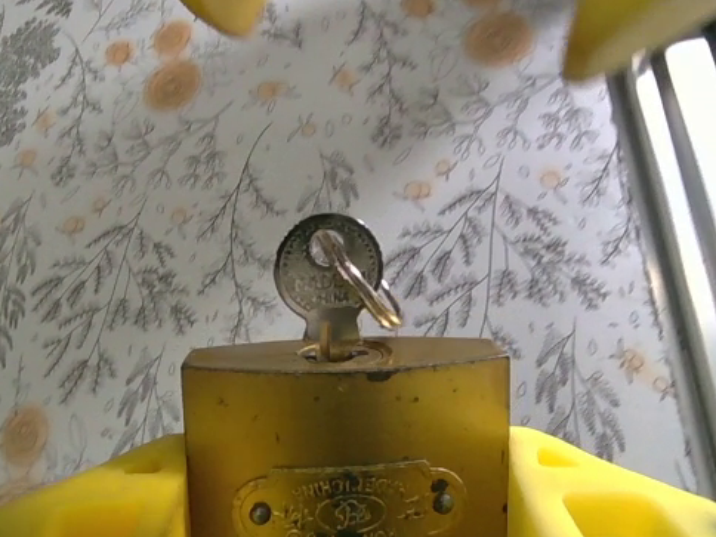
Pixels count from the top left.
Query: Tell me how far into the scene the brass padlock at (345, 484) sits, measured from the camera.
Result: About 7.8 cm.
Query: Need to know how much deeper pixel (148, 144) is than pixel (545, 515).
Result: About 28.1 cm.
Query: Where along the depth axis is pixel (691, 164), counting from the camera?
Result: About 28.3 cm.
